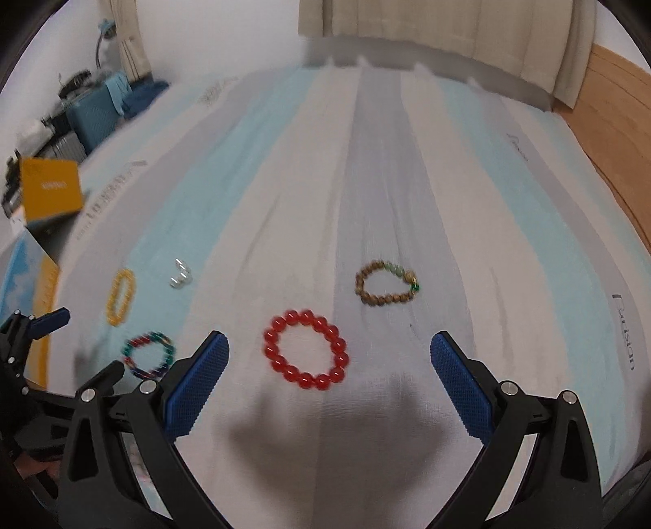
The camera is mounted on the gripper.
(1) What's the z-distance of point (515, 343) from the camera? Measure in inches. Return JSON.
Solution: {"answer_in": 8.0}
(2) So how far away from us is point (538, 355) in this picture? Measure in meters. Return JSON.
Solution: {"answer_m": 0.190}
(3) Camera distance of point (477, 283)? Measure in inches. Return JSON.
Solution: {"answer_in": 9.7}
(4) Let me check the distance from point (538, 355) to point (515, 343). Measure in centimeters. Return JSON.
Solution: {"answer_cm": 3.9}
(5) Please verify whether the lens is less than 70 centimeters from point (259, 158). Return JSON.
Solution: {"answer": true}
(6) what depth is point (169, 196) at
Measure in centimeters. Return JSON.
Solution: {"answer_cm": 34.2}
